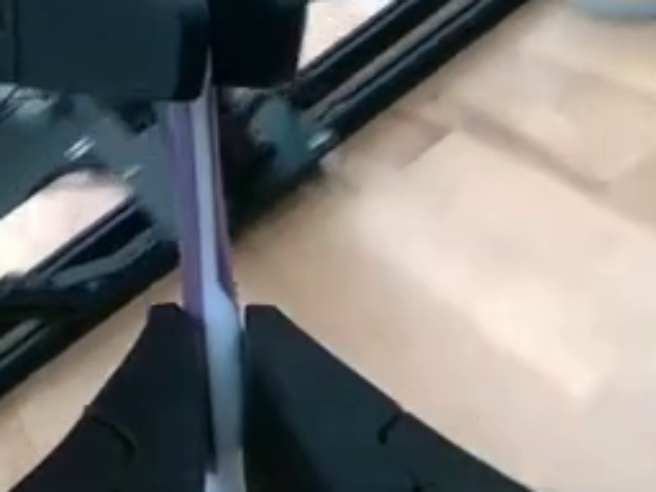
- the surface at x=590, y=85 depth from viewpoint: 51.1 cm
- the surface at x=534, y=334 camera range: 41.7 cm
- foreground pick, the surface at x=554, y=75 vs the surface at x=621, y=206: The surface at x=621, y=206
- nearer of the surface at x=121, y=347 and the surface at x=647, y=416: The surface at x=647, y=416
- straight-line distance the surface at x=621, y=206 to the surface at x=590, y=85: 9.5 cm
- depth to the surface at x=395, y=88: 55.3 cm
